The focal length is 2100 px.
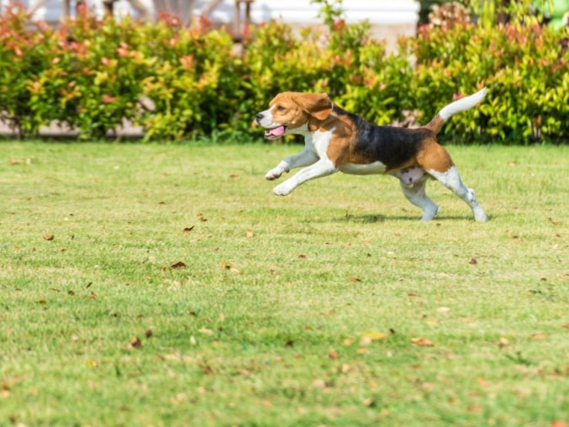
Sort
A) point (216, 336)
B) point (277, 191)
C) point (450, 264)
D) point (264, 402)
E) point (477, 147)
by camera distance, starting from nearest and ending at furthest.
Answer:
point (264, 402) < point (216, 336) < point (450, 264) < point (277, 191) < point (477, 147)

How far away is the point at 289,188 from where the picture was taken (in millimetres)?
15711

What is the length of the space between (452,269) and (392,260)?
0.62 m

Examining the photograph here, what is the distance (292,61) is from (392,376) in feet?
65.7

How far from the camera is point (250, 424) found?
7.34 m

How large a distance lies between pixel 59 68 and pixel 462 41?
549cm

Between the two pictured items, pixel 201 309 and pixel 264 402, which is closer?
pixel 264 402

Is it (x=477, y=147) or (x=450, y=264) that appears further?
(x=477, y=147)

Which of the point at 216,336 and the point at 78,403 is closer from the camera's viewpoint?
the point at 78,403

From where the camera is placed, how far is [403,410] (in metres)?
7.58

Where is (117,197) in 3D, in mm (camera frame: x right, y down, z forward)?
(-1558, -153, 19545)

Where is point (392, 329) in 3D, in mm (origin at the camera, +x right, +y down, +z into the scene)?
(500, 537, 9751)

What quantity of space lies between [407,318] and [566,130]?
62.2 ft

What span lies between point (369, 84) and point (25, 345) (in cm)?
1902

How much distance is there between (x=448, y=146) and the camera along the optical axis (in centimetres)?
2766

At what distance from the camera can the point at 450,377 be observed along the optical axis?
27.3ft

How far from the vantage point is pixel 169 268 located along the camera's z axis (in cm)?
1268

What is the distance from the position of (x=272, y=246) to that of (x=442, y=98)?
1424 cm

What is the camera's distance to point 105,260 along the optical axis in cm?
1319

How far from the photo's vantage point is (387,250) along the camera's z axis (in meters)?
14.0

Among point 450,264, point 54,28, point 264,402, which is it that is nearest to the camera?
point 264,402

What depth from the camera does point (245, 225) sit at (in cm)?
1623

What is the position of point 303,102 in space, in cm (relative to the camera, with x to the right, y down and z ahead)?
(15, -84, 1577)
